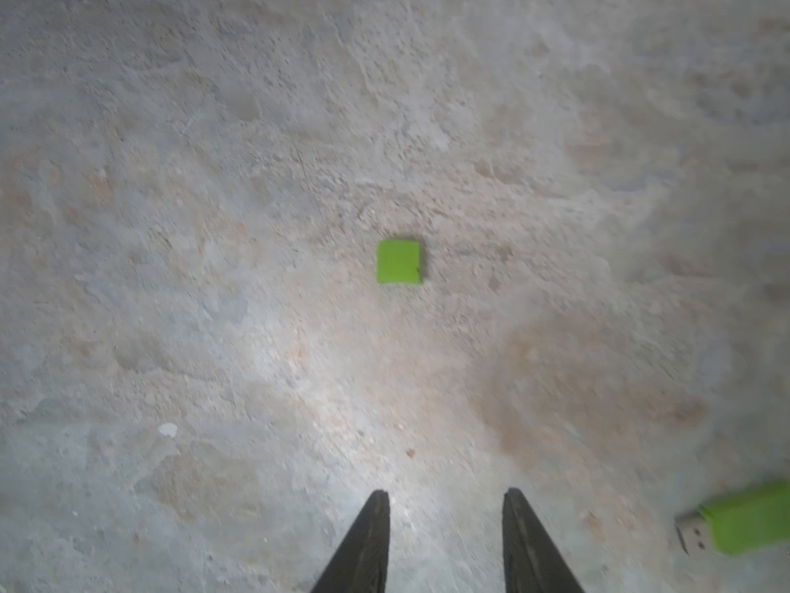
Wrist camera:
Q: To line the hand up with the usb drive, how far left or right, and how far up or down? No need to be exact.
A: right: 13 centimeters; down: 5 centimeters
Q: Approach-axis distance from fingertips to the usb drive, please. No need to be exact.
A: ~3 centimeters
